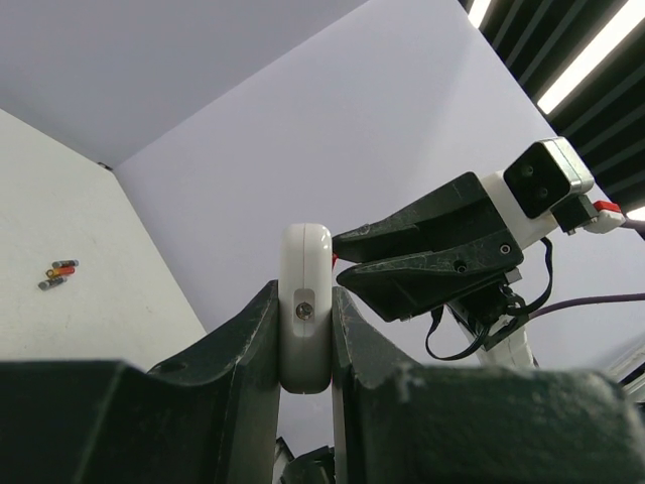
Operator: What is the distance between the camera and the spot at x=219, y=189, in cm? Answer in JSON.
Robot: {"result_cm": 92.2}
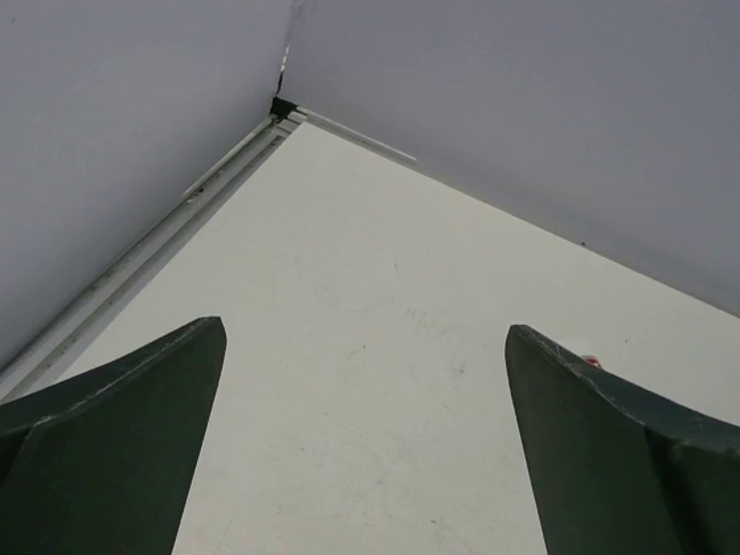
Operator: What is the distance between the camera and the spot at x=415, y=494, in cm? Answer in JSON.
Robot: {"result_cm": 39.3}
